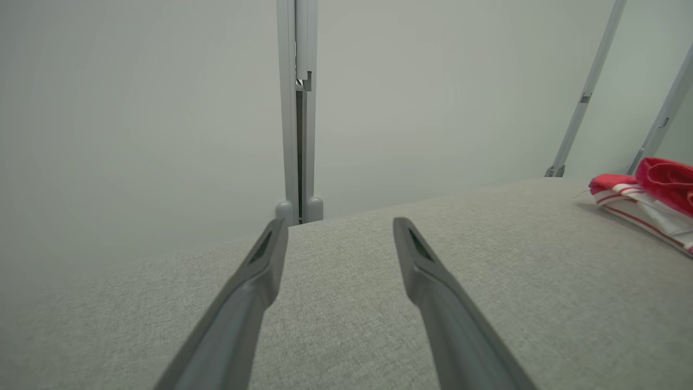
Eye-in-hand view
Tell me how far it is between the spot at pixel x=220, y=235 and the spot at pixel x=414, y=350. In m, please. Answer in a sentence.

The distance of the spot at pixel x=220, y=235 from the spot at pixel x=414, y=350 is about 0.522 m.

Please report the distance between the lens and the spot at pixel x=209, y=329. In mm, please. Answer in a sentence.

From where the picture was taken, the spot at pixel x=209, y=329 is about 62 mm away.

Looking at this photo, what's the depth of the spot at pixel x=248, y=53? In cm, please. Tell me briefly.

The spot at pixel x=248, y=53 sits 45.0 cm from the camera.

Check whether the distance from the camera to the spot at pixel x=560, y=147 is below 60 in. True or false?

True

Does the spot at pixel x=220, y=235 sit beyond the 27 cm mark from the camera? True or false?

True

